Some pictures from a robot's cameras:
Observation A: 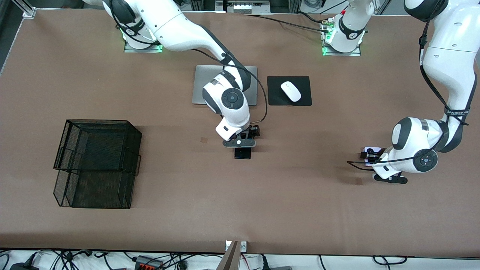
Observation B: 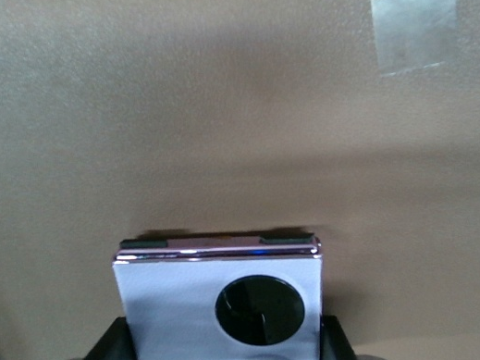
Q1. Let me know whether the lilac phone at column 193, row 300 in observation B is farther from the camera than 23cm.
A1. No

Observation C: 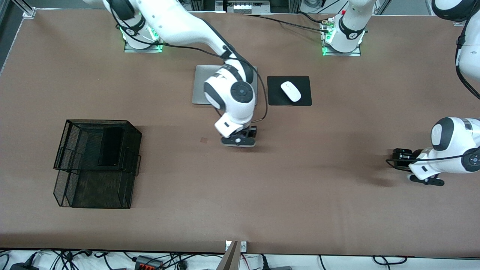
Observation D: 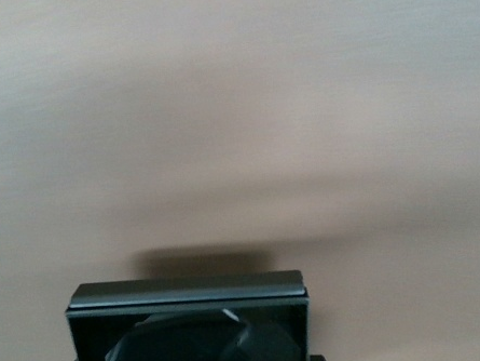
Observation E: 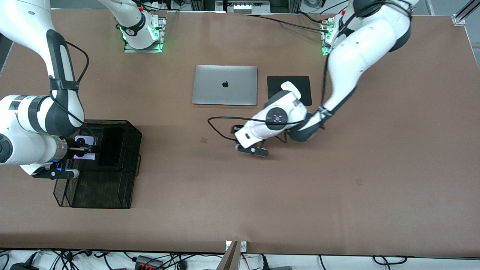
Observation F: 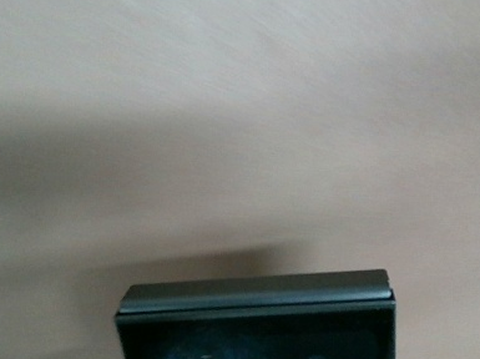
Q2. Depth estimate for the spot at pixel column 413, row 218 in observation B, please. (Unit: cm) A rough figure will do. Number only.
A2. 12

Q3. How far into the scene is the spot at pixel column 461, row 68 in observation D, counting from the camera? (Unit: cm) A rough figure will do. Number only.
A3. 13

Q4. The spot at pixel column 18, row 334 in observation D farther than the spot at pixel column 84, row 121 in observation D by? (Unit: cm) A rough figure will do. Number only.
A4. 2

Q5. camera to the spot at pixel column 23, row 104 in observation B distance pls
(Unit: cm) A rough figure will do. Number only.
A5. 12

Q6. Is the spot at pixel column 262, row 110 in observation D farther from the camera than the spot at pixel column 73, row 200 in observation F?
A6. No

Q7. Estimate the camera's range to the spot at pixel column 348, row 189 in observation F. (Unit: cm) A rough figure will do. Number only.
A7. 18

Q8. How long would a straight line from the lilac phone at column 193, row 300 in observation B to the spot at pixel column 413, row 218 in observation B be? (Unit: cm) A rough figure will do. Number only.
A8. 8

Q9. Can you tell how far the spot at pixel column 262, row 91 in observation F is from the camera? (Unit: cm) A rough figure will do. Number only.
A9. 17

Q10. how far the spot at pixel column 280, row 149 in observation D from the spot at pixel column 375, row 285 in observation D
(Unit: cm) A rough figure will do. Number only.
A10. 6

